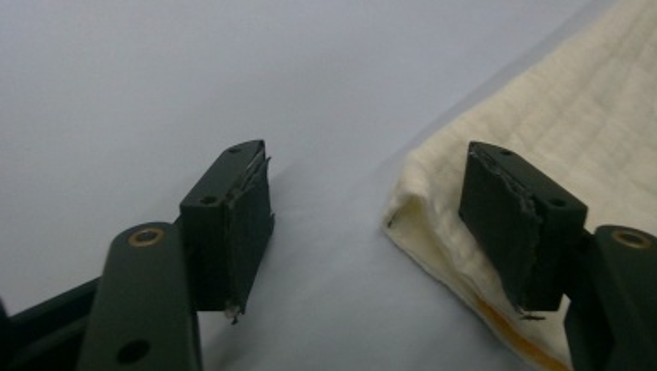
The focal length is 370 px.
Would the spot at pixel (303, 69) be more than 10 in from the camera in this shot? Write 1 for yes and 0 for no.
0
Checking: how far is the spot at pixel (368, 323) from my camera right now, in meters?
0.10 m.
